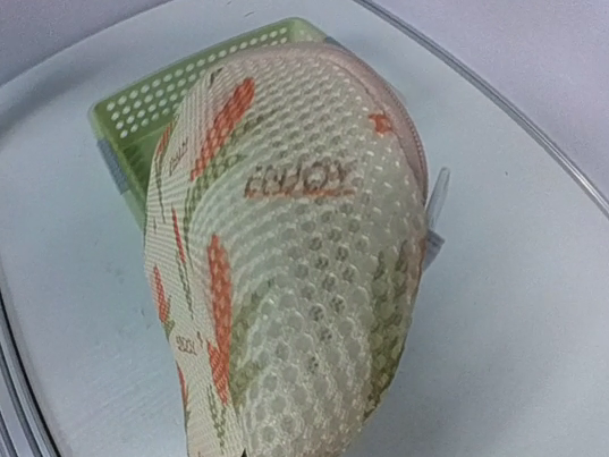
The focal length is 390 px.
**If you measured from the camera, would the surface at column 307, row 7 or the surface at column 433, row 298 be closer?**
the surface at column 433, row 298

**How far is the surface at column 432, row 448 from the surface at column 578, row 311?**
roughly 0.236 m

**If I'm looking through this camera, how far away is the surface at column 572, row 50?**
roughly 0.415 m

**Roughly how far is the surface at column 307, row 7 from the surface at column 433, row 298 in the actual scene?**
roughly 0.543 m

